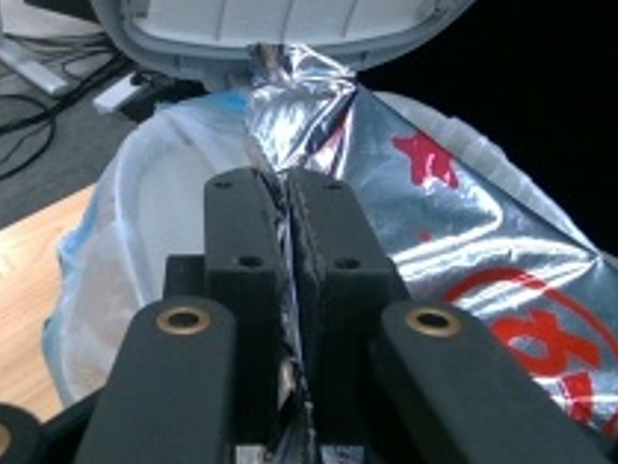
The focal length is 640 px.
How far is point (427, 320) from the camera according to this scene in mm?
80

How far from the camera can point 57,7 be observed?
1991mm

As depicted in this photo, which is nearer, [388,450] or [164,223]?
[388,450]

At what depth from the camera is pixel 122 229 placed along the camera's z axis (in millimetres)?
235

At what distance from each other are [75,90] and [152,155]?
1.734 m

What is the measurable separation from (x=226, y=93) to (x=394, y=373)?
0.259 m

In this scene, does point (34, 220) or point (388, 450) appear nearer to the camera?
point (388, 450)

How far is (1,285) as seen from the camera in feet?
1.656

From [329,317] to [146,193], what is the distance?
0.692ft

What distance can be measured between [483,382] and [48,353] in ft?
0.846

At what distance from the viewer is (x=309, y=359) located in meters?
0.091

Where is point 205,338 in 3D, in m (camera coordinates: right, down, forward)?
(-0.012, 0.012, 0.072)

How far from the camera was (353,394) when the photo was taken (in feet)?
0.294

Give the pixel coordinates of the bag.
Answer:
[474,279]

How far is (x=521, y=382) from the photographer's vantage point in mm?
68

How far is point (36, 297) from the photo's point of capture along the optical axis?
0.502m

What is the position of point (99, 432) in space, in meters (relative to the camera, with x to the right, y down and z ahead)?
(-0.019, 0.019, 0.057)

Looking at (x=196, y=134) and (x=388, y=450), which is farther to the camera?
(x=196, y=134)
